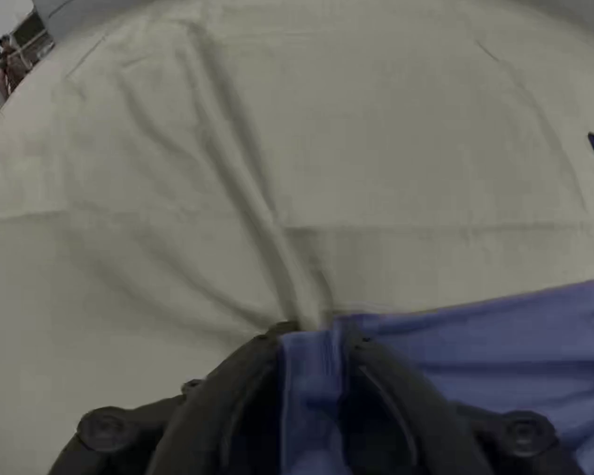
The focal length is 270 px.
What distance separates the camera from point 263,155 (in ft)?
0.481

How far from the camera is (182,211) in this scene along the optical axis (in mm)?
139

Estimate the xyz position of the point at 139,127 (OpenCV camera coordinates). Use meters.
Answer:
(-0.126, -0.082, 0.175)

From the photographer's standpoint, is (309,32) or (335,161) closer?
(335,161)

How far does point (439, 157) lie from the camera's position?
13.2 centimetres

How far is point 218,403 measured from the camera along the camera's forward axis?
0.199 feet

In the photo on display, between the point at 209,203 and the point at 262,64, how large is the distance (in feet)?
0.433

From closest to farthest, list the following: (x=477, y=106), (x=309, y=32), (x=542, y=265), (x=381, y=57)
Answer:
(x=542, y=265)
(x=477, y=106)
(x=381, y=57)
(x=309, y=32)

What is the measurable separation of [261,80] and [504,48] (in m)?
0.266

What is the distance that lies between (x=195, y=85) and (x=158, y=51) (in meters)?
0.125

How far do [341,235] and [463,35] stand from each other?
26.9cm

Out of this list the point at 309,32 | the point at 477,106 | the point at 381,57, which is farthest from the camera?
the point at 309,32

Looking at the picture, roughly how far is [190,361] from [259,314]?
0.133 ft

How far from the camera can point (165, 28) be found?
26.9 cm

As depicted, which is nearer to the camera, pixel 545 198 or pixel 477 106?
pixel 545 198

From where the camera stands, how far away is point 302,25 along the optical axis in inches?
8.38

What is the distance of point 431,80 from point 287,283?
17.7 cm

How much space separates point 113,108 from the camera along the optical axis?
0.196 m

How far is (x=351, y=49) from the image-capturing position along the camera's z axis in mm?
183

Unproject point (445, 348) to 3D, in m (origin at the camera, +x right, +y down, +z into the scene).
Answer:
(0.066, 0.053, 0.104)

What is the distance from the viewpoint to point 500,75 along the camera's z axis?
0.516 ft

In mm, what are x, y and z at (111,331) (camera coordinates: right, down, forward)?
(-102, 53, 119)

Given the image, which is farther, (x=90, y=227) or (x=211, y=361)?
(x=90, y=227)
